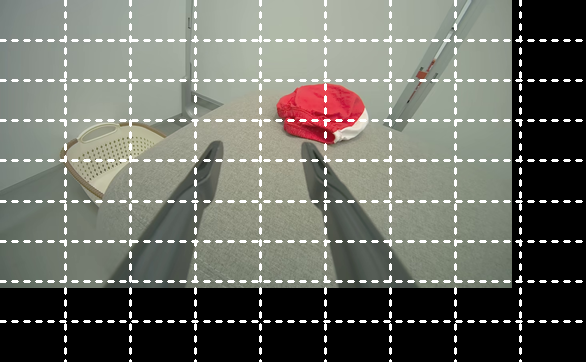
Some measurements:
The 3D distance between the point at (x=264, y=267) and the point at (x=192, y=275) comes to 68 millimetres.
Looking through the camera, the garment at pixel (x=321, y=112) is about 352 millimetres away.
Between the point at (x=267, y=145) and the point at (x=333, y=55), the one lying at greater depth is the point at (x=333, y=55).
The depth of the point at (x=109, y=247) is 216 millimetres.
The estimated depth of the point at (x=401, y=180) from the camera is 292 millimetres.
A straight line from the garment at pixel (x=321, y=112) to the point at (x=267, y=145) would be 124 millimetres long.
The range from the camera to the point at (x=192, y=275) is 178 millimetres.
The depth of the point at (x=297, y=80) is 849 millimetres.
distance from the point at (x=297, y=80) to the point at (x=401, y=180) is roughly 641 millimetres
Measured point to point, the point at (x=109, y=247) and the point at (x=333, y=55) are 835 millimetres apart.
